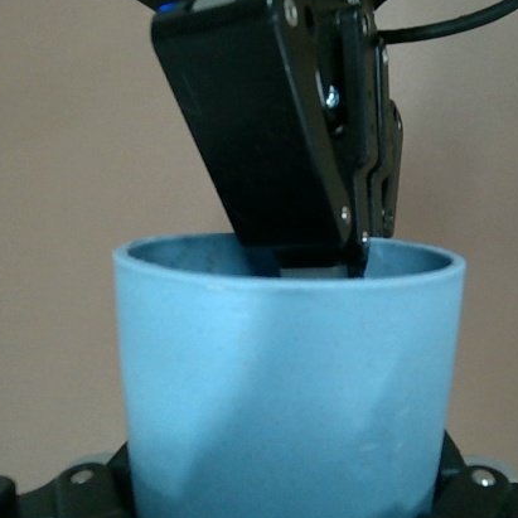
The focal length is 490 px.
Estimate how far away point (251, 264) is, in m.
0.153
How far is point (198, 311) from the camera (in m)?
0.084
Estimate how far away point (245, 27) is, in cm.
10.7
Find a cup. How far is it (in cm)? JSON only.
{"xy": [287, 398], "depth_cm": 8.7}
